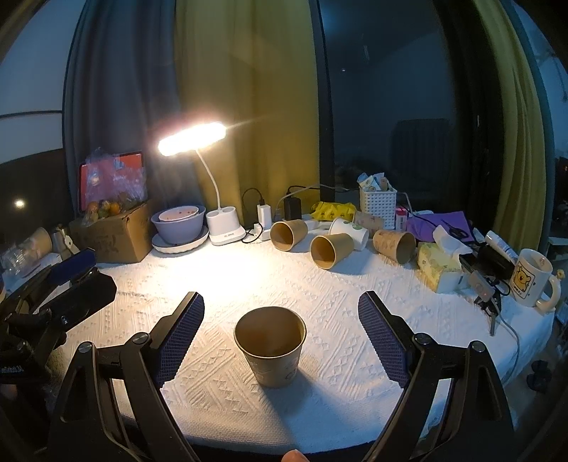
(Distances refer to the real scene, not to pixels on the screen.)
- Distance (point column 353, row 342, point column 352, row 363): 35 millimetres
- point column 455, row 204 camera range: 862 millimetres
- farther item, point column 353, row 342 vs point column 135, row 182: Point column 135, row 182
